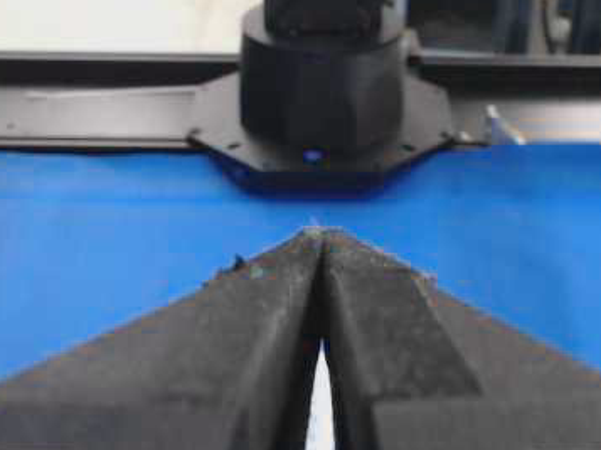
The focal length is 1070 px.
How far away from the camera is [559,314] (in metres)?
0.144

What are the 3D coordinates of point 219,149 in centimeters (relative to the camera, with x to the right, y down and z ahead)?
(-5.9, -5.5, 78.0)

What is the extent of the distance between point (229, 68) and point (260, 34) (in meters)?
0.162

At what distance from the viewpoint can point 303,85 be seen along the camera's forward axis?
750 millimetres

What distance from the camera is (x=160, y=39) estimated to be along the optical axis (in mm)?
2838

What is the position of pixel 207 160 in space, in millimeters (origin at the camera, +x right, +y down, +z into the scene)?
(-69, -48, 804)

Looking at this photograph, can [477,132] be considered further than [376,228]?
Yes

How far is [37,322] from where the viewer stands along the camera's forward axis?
0.128 m

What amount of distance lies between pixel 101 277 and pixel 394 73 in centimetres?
64.1

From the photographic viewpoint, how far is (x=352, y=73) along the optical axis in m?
0.746

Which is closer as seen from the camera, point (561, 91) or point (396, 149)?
point (396, 149)

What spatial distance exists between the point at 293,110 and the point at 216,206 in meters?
0.089

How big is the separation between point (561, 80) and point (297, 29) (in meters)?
0.302

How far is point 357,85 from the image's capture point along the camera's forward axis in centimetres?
75.4

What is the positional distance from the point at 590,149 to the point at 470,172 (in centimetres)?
8.9

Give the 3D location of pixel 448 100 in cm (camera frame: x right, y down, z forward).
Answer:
(11.9, -10.0, 85.9)

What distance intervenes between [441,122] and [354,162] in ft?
0.316

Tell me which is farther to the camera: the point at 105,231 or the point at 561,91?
the point at 561,91

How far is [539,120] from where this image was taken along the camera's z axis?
0.885 m

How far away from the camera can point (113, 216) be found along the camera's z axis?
2.420ft

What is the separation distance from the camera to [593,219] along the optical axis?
750 millimetres
